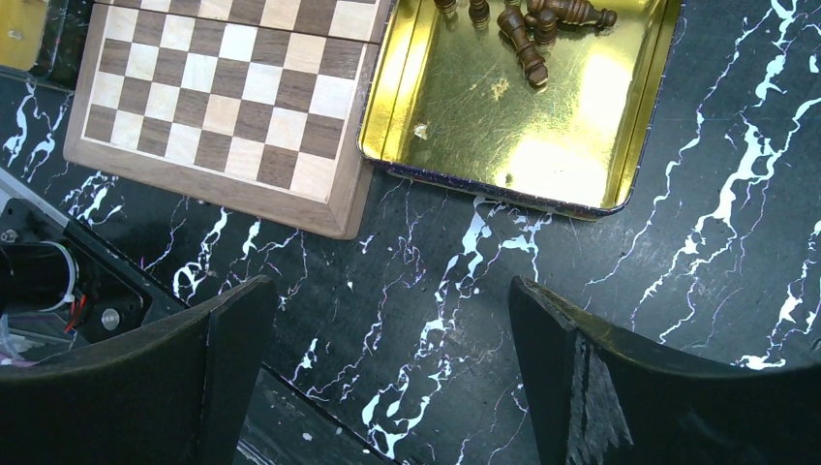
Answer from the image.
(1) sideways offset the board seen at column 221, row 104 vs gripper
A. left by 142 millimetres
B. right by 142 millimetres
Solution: A. left by 142 millimetres
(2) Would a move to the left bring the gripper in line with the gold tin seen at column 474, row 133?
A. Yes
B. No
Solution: B. No
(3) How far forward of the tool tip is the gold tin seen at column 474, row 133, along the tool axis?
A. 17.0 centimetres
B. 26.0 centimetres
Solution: A. 17.0 centimetres
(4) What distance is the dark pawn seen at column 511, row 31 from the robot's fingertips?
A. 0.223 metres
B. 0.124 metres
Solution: A. 0.223 metres
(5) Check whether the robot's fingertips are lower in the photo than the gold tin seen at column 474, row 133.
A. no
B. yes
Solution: B. yes
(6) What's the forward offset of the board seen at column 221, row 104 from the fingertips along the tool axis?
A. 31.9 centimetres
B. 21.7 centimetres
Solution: B. 21.7 centimetres
